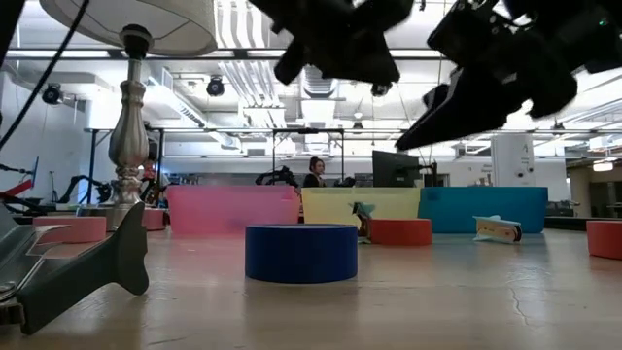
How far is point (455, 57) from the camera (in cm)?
32.0
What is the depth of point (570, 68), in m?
0.283
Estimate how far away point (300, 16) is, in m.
0.286
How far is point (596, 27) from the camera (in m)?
0.271
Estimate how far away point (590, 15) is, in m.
0.272
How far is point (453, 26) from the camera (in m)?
0.280
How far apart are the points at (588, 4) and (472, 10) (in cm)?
11.1
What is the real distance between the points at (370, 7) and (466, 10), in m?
0.084
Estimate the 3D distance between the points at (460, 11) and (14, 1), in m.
0.495
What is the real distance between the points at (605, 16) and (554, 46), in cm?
5.0
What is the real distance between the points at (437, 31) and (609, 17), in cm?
13.7
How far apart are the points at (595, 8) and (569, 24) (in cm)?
2.6
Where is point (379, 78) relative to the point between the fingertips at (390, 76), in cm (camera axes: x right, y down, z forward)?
-1.3, 0.2, -0.1
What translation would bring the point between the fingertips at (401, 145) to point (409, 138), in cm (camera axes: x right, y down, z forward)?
0.1, -0.4, -2.0
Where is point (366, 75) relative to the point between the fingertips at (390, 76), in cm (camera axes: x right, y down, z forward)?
-2.9, 0.2, -0.9
